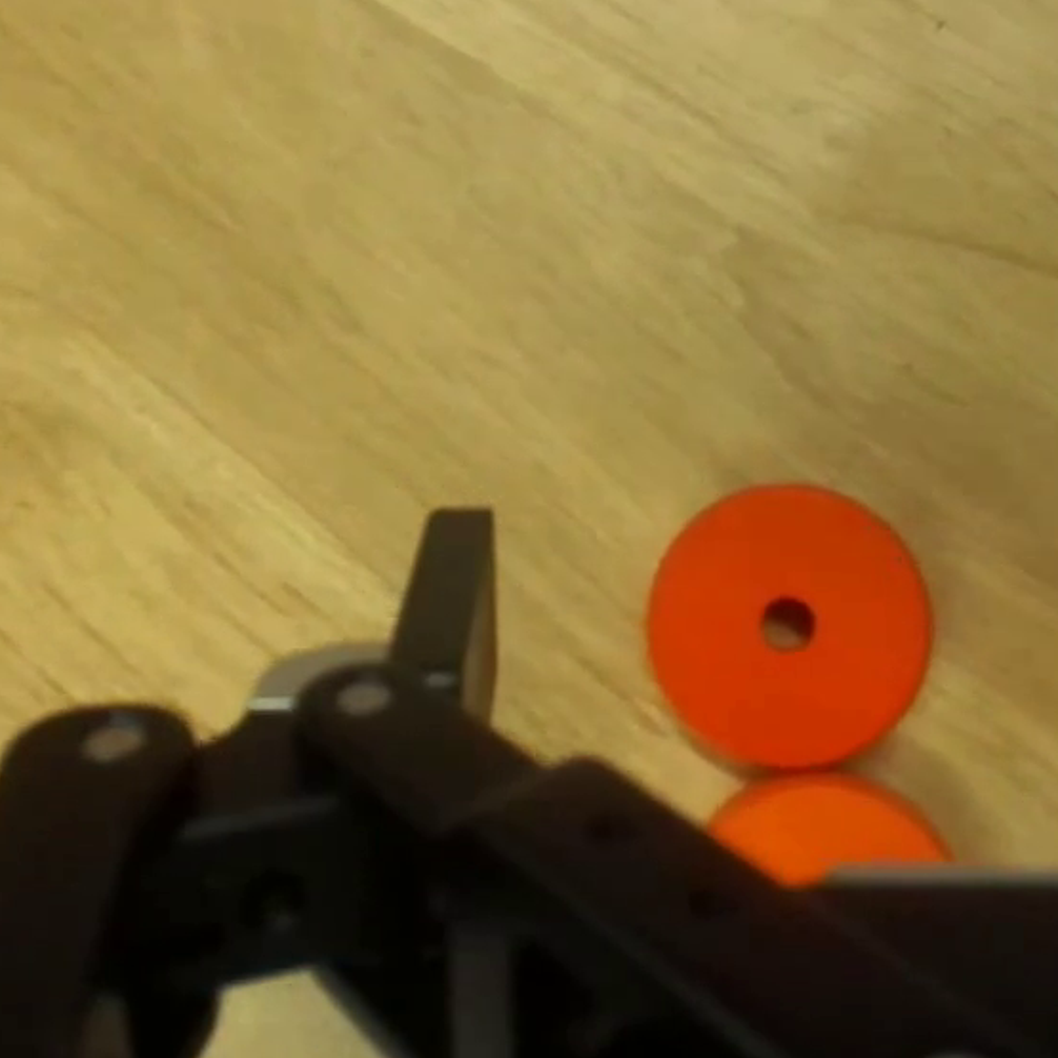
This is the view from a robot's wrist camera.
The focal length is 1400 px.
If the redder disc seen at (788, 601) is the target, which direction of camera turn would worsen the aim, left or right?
Left
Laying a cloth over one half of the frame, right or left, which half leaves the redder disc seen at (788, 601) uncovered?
Left
